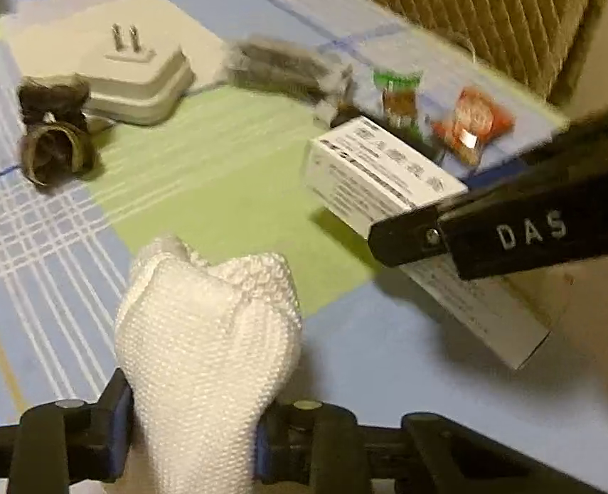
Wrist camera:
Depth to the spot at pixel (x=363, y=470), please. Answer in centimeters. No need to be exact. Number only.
8
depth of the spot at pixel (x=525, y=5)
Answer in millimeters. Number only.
697
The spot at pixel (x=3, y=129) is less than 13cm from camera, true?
no
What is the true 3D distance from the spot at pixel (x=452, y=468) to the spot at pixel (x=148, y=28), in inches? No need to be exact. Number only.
16
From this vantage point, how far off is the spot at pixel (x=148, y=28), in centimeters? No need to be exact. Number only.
38
